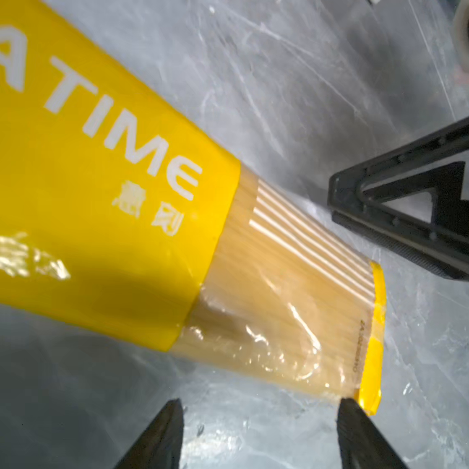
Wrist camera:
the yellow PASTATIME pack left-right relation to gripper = left
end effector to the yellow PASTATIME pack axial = 1.8 cm
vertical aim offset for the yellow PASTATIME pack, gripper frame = up by 6.7 cm
